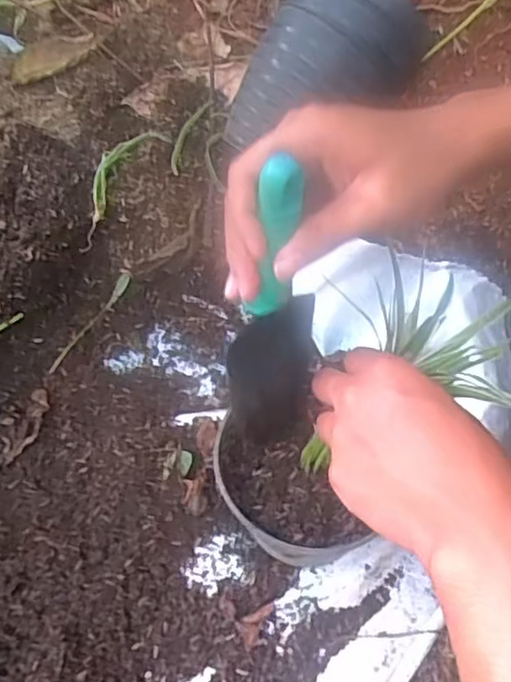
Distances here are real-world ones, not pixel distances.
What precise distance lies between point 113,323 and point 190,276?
0.085m

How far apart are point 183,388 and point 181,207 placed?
0.584ft

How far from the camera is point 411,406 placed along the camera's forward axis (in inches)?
12.79

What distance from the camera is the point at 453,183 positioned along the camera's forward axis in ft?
1.029

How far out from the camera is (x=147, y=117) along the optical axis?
647 mm

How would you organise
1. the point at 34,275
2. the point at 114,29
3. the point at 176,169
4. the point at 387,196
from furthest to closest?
1. the point at 114,29
2. the point at 176,169
3. the point at 34,275
4. the point at 387,196

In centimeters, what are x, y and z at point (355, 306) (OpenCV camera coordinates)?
(9.3, -3.3, 58.1)

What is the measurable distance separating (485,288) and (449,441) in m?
0.287

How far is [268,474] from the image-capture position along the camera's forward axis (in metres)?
0.444

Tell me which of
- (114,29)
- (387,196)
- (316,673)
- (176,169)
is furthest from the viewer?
(114,29)

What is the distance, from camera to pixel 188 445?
51.5 centimetres

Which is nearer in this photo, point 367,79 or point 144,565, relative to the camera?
point 144,565

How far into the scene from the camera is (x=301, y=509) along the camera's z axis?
16.90 inches

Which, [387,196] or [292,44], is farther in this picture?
[292,44]

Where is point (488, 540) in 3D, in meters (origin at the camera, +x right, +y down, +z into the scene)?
(0.103, 0.088, 0.280)

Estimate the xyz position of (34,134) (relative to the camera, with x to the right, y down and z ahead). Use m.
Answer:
(-0.198, -0.186, 0.556)

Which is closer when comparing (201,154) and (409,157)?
(409,157)

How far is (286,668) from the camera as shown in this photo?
461 millimetres

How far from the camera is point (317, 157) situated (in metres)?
0.303

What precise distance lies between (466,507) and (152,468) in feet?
0.896

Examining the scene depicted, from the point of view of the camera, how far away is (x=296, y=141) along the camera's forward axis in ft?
0.985

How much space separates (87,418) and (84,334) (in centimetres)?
7.9
